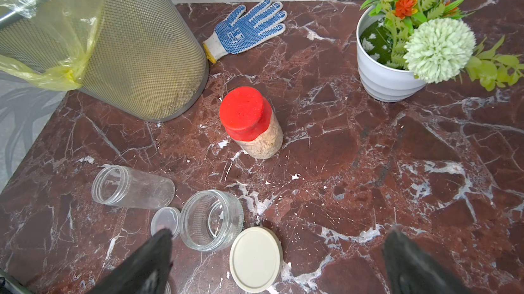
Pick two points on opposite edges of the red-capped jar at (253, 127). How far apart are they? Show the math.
Physical size ≈ 12.4 cm
Edge pixels: (233, 90), (269, 157)
Size in the image = √((269 − 233)² + (157 − 90)²) = 76 px
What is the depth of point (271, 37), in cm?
50.5
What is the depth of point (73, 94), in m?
0.604
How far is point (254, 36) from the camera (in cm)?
51.3
